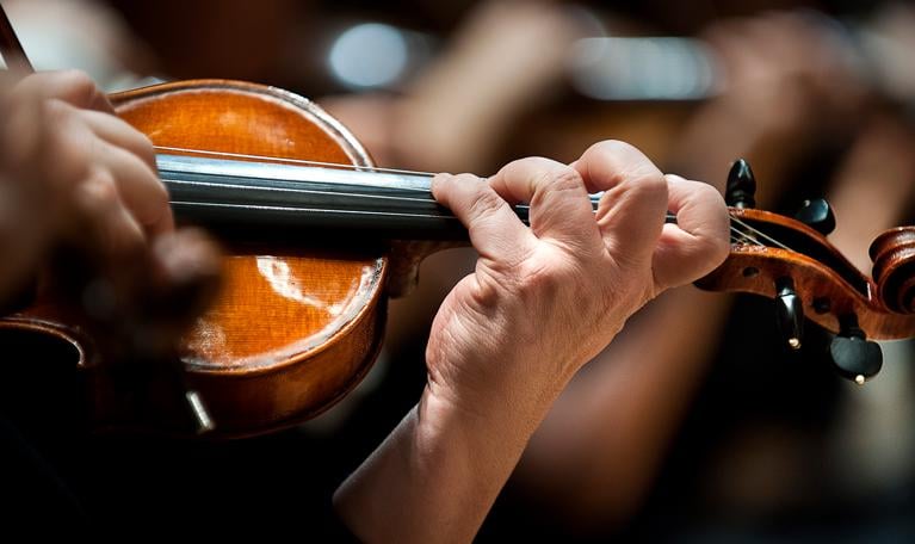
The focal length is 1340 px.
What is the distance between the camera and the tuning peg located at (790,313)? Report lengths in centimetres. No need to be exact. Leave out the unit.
47
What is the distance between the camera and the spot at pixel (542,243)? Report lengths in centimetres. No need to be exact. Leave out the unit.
45
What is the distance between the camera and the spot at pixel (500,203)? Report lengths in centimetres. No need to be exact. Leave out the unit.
46
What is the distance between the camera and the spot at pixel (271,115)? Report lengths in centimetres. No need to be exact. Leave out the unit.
50
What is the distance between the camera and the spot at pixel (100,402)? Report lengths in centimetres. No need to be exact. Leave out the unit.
41
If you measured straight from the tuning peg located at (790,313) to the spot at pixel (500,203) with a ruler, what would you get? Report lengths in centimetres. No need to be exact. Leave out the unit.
11
